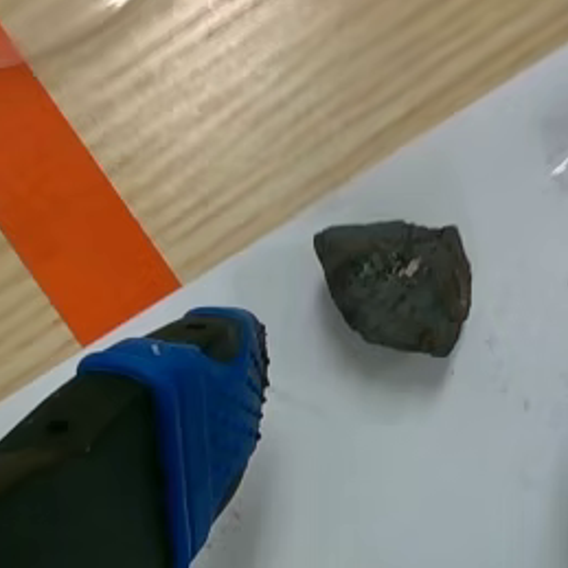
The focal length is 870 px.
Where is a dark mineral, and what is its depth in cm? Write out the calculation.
Position in the image: (400, 277)
Endpoints: (392, 222), (392, 347)
Apparent size = 347 - 222 = 125 px
Real size: about 2.0 cm
Depth = focal length * real size / apparent size = 870 * 2.0 / 125 = 13.9 cm
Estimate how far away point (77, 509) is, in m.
0.09
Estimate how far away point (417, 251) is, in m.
0.14
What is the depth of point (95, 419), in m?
0.09
